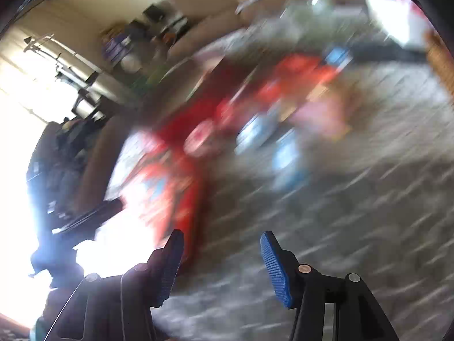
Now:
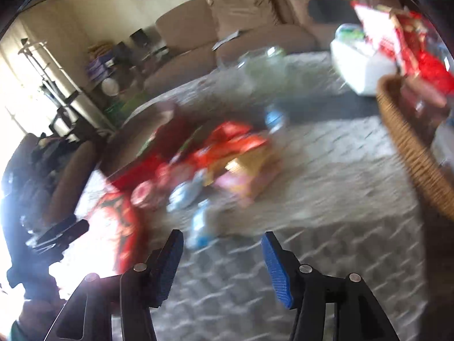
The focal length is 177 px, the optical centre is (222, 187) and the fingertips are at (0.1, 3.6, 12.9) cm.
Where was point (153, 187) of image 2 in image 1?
[213, 129]
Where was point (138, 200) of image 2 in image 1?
[196, 144]
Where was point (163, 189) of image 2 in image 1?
[226, 130]
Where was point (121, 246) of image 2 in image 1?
[175, 204]
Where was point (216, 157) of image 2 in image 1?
[287, 92]
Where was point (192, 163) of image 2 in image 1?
[260, 98]
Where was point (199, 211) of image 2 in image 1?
[279, 149]
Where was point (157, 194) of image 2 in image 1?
[219, 136]
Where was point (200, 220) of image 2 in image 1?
[283, 158]
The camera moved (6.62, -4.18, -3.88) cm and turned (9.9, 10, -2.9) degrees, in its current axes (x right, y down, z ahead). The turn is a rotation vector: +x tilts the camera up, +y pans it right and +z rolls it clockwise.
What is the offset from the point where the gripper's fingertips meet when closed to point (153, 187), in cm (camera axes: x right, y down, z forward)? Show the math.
Match in image 1: (213, 129)
Lens distortion: too large to triangulate
Depth by eye ~ 29.1 cm
Right of the camera ~ -12.0 cm
Down from the camera ~ 0.1 cm
Offset = (right, down, depth) - fingertips = (-12.0, 0.1, 29.1) - (0.1, 3.6, 12.9) = (-12.1, -3.5, 16.2) cm
Would closing now pinch that exact spot? no
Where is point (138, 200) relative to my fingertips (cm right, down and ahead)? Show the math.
Match in image 1: (196, 144)
Lens distortion: too large to triangulate
Depth by eye ~ 28.6 cm
Right of the camera ~ -14.6 cm
Down from the camera ~ 2.3 cm
Offset = (right, down, depth) - fingertips = (-14.6, 2.3, 28.6) - (0.1, 3.6, 12.9) = (-14.7, -1.3, 15.7) cm
Would closing now pinch that exact spot? no
